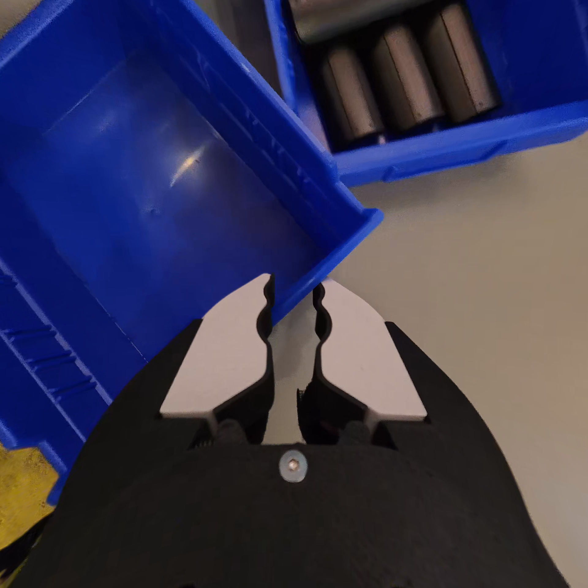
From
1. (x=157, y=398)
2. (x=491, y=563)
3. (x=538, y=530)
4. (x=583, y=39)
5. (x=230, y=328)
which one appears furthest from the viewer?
(x=538, y=530)

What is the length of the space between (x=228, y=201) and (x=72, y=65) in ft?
0.530

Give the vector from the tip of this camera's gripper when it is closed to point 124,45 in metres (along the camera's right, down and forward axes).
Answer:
(-0.146, -0.206, 0.069)

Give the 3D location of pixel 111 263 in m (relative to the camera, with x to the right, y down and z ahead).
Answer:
(-0.164, -0.027, 0.221)

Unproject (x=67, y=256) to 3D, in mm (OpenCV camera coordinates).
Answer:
(-203, -34, 221)

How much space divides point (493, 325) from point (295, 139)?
21.4cm

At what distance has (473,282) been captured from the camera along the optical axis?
8.31 inches

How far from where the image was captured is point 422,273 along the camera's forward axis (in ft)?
0.701

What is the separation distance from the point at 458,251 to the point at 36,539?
0.347 metres

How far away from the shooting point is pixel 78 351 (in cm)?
18.1

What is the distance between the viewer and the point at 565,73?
18.0 cm

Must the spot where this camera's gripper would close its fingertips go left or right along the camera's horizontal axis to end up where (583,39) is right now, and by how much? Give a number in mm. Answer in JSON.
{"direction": "right", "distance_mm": 198}

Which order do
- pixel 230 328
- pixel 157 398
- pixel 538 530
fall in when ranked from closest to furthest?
pixel 157 398
pixel 230 328
pixel 538 530

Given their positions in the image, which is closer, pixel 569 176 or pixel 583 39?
pixel 583 39

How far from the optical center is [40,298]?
0.181 meters

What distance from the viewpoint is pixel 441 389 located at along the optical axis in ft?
0.228

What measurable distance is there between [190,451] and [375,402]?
4.6 cm

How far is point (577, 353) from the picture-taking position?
8.07 inches

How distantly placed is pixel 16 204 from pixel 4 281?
0.308ft

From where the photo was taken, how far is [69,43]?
0.190m

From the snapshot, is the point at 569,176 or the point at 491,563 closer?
the point at 491,563

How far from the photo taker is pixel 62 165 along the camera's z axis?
0.223 m

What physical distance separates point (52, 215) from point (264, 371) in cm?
27.3

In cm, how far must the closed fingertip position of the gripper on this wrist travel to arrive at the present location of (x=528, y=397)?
22.7

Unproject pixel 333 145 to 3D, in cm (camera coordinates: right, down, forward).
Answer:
(3.4, -12.5, 20.9)

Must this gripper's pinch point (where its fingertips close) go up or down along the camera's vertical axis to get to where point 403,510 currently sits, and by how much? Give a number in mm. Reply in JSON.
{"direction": "down", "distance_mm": 47}
